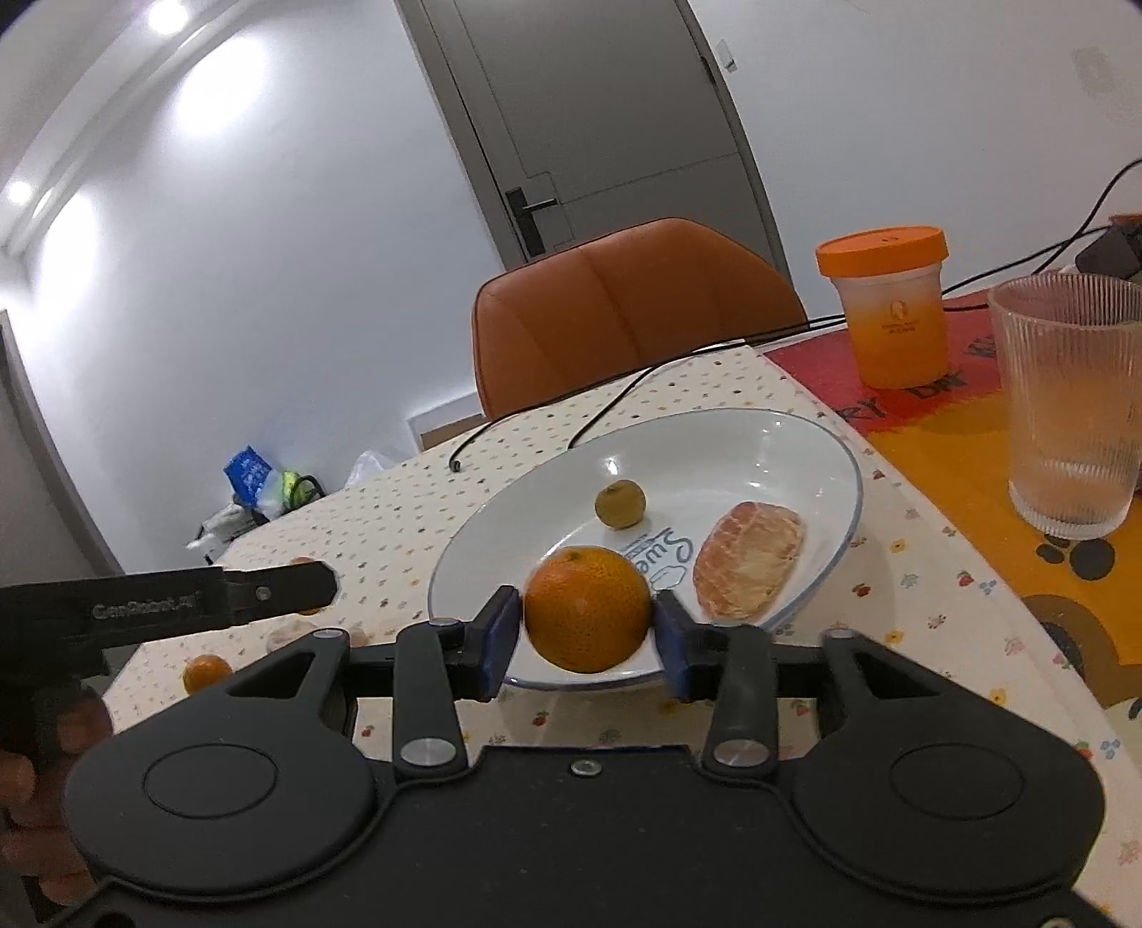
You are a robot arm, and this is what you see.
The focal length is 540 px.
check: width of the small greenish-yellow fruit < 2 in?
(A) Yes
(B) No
(A) Yes
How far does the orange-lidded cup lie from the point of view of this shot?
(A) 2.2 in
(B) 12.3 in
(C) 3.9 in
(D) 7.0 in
(B) 12.3 in
